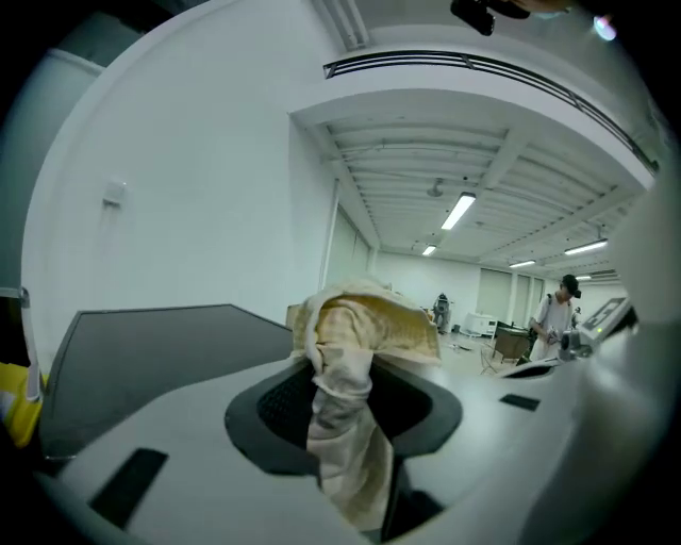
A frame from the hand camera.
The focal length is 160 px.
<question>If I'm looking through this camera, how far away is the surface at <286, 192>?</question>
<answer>Approx. 1269 mm.</answer>
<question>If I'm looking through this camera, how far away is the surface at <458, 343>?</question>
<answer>Approx. 3963 mm.</answer>
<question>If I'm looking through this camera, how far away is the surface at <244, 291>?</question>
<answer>Approx. 1017 mm.</answer>
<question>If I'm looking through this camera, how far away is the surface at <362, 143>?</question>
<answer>Approx. 1614 mm.</answer>
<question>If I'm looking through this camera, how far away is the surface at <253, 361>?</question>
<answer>Approx. 296 mm.</answer>
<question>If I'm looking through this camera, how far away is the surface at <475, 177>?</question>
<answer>Approx. 1596 mm.</answer>
